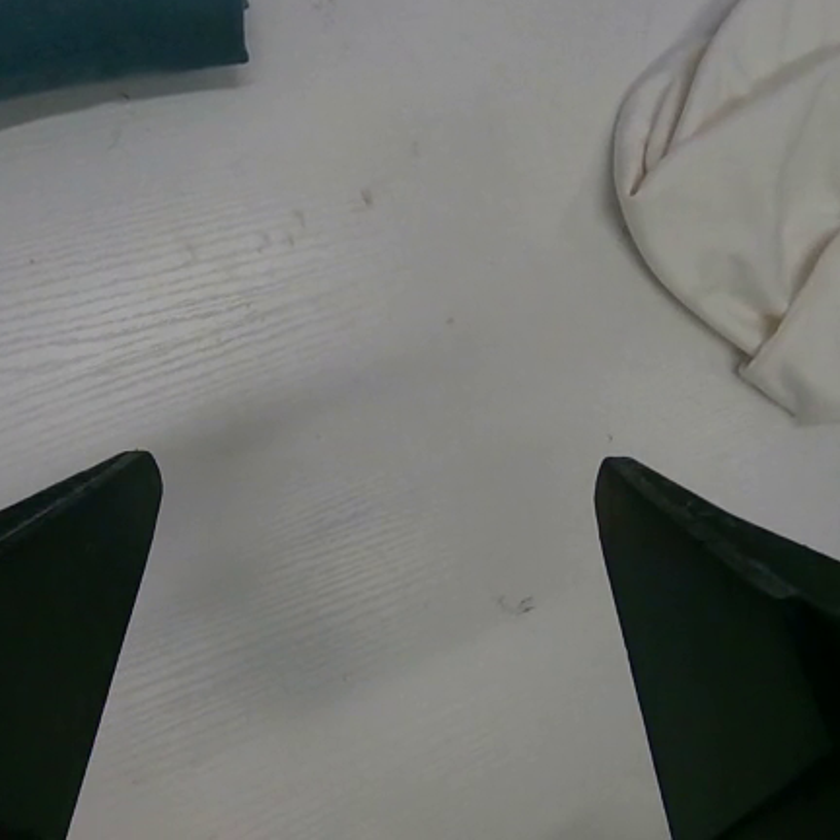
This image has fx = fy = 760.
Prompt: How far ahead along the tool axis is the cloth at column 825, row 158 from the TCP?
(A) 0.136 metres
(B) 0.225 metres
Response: B

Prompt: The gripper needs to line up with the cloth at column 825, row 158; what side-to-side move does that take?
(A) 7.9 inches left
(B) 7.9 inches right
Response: B

